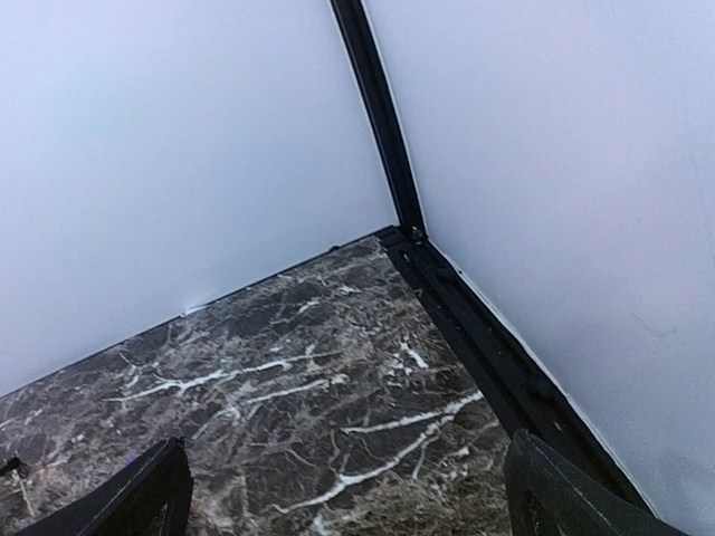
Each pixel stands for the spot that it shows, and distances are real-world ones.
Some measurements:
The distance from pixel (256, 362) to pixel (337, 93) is 34 centimeters.
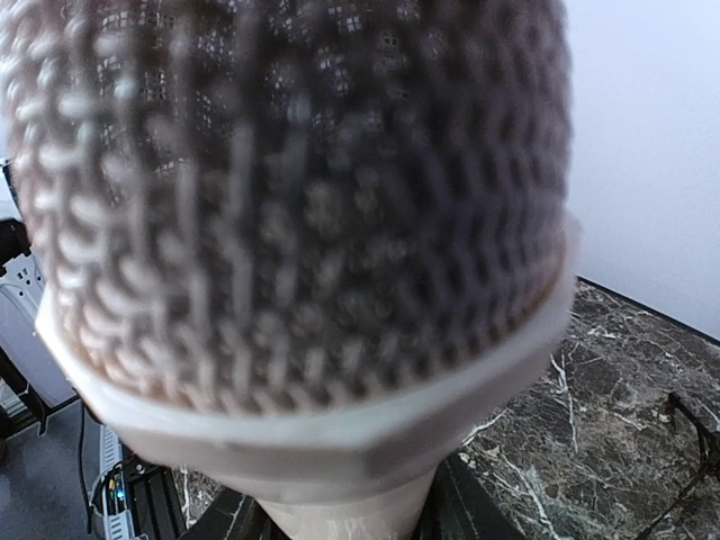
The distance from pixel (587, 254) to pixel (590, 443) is 35 centimeters.
